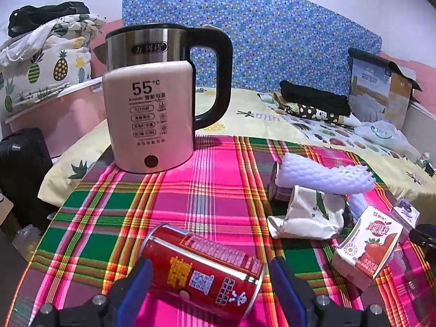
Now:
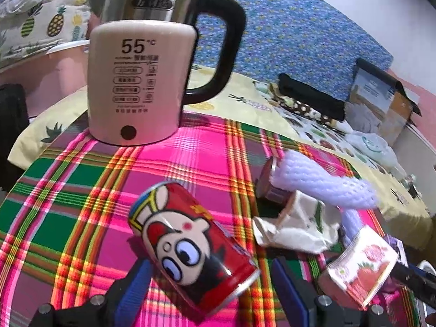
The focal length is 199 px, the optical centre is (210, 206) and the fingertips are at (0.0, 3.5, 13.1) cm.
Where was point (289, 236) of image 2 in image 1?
[297, 226]
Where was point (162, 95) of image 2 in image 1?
[175, 125]
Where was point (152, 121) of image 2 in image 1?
[171, 149]
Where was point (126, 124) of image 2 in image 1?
[148, 154]
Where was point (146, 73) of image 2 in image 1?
[158, 109]
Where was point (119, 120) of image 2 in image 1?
[142, 151]
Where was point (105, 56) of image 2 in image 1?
[119, 99]
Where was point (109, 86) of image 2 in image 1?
[128, 124]
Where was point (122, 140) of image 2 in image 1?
[146, 168]
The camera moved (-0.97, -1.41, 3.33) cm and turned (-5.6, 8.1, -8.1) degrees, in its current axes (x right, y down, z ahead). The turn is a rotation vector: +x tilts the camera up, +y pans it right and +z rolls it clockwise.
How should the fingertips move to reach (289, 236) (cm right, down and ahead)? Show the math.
Same point in image 1: (297, 226)
Lens distortion: too large to triangulate
Depth: about 14.9 cm
Right of the camera: about 6.3 cm
Down from the camera: about 2.4 cm
From the fingertips = (right, down, depth) - fingertips = (6.3, 2.4, 14.9) - (0.0, 3.5, 13.1) = (6.3, -1.1, 1.8) cm
Is that point where the fingertips would close? no
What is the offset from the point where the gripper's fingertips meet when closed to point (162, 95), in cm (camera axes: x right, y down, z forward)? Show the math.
Same point in image 1: (175, 125)
Lens distortion: too large to triangulate
Depth: about 20.0 cm
Right of the camera: about -5.5 cm
Down from the camera: about -12.9 cm
From the fingertips = (right, down, depth) - fingertips = (-5.5, -12.9, 20.0) - (0.0, 3.5, 13.1) = (-5.5, -16.4, 6.9) cm
Is that point where the fingertips would close? no
